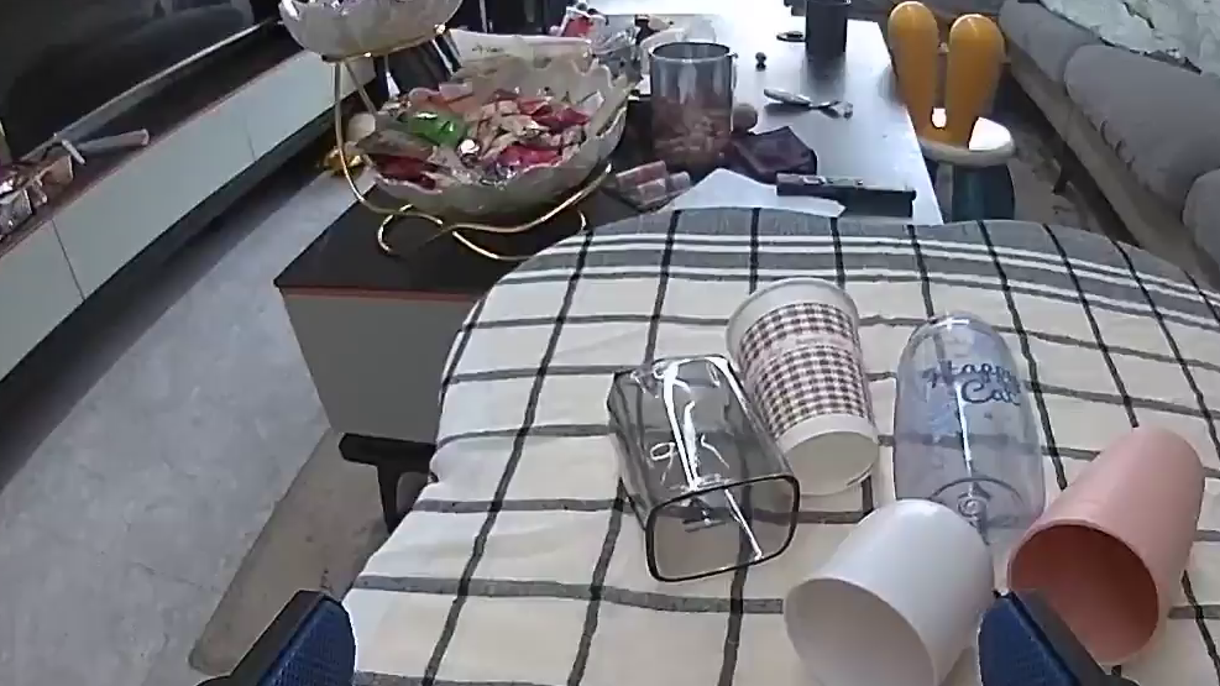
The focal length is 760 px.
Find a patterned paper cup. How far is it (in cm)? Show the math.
Position in the image: (795, 338)
Opposite edges: (769, 284), (865, 476)
Size in pixels = √((865 - 769)² + (476 - 284)²) = 215 px
Physical size ≈ 11.2 cm
Distance = focal length · physical size / size in pixels = 760 · 11.2 / 215 = 39.6 cm
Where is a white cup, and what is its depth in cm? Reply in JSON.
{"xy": [884, 622], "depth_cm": 25.0}
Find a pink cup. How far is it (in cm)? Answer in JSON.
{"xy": [1104, 527], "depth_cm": 25.4}
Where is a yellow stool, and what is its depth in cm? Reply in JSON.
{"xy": [946, 98], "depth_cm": 132.7}
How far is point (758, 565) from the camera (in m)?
0.340
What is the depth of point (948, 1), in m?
2.130
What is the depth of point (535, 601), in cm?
32.6
